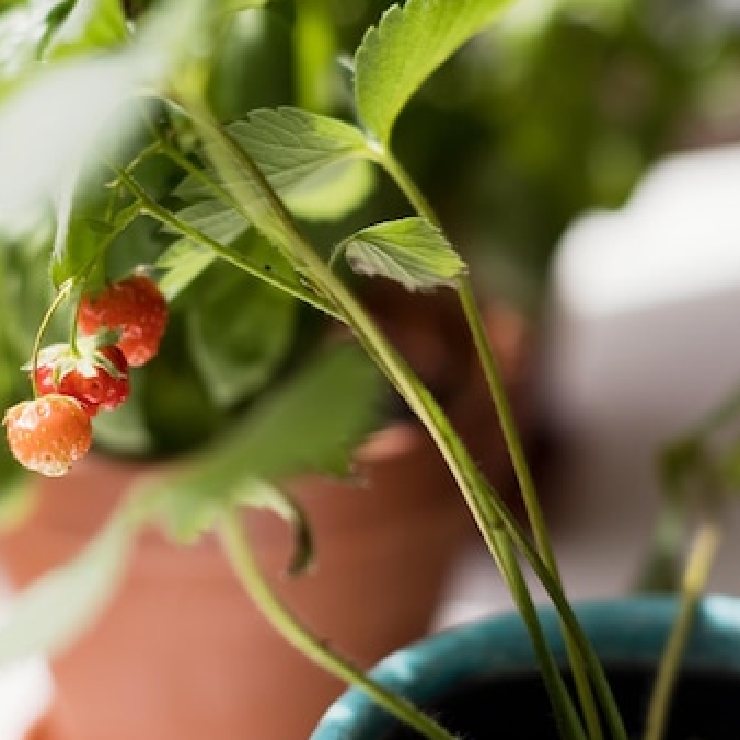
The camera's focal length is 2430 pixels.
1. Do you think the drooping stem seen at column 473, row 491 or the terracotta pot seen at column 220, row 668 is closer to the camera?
the drooping stem
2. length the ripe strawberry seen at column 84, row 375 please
roughly 1.8 centimetres
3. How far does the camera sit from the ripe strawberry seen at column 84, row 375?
roughly 46.8 centimetres
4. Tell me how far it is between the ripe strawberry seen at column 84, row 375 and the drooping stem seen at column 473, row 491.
roughly 9.4 centimetres
